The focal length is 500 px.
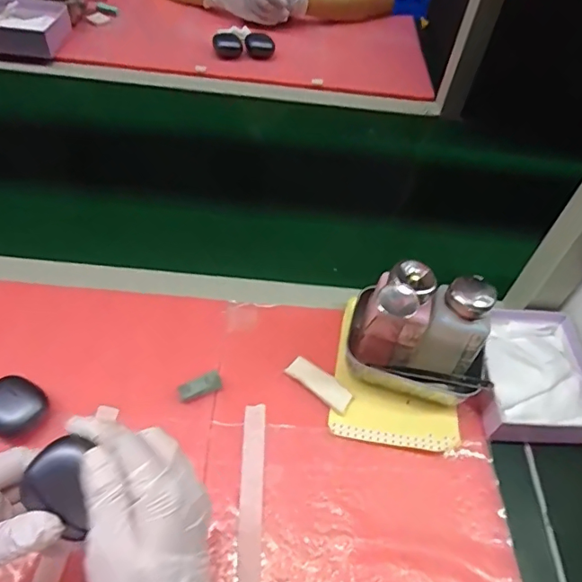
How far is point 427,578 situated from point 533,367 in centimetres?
23.6

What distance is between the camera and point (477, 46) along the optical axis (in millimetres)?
783

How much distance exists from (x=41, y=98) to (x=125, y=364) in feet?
2.22

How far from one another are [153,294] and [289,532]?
290 millimetres

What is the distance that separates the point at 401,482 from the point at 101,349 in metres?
0.32

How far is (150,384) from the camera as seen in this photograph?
1.610 ft

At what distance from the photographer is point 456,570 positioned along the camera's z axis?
0.41 meters

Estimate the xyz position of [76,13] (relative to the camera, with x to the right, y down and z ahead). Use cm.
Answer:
(-42.4, -54.8, 99.2)

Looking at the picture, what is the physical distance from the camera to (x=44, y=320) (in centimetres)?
53.3

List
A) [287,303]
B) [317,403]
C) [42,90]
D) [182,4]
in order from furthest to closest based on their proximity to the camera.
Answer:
[182,4] > [42,90] > [287,303] > [317,403]

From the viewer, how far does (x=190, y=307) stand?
55.4 centimetres

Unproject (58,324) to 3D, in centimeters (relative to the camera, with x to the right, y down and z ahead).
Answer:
(-24.7, 3.6, 53.4)

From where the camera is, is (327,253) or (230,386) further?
(327,253)

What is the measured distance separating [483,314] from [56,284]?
450 mm

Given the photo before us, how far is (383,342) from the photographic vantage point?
473 mm

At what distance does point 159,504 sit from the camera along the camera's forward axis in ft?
0.90

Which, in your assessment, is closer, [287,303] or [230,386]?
[230,386]

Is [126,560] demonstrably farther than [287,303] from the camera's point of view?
No

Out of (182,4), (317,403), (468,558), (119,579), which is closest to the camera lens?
(119,579)

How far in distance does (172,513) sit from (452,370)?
30.7 cm

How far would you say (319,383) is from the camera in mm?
506

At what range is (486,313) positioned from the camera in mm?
437

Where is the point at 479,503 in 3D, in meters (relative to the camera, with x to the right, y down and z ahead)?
(0.165, 0.187, 0.441)
